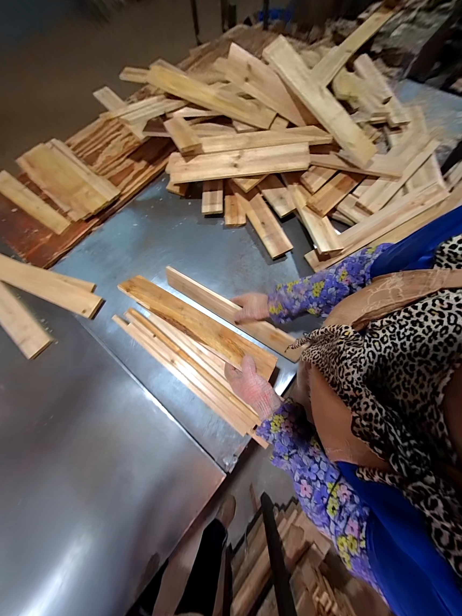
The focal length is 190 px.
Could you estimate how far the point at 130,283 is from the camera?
57.7cm

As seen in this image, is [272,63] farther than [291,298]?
Yes

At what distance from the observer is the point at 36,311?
65.7cm

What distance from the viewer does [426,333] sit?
18.5 centimetres

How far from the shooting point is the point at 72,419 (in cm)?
56.1

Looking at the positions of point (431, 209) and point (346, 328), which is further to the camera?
point (431, 209)

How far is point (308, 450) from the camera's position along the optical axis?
338 mm

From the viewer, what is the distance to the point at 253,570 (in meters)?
0.789

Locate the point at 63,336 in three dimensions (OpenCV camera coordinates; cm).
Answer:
(-55.6, 9.5, 64.6)

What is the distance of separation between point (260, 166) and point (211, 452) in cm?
90.2

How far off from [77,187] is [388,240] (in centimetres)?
112.6

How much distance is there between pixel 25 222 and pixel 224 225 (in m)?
0.775

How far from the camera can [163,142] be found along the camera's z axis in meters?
0.843

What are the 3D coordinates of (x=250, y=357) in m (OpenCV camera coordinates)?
(0.046, 0.113, 0.447)

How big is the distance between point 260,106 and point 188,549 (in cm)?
197.2

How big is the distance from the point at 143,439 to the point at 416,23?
191.9cm

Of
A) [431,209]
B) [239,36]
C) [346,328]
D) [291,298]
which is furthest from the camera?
[239,36]

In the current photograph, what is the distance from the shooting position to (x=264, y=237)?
704 mm

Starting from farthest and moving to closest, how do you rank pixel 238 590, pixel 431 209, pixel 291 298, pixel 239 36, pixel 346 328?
pixel 239 36 > pixel 238 590 > pixel 431 209 > pixel 291 298 > pixel 346 328

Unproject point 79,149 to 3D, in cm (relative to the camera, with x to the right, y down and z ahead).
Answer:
(-70.2, -73.5, 89.9)

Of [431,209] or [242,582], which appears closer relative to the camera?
[431,209]

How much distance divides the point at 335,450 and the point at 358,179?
0.869 meters

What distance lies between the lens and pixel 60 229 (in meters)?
0.730
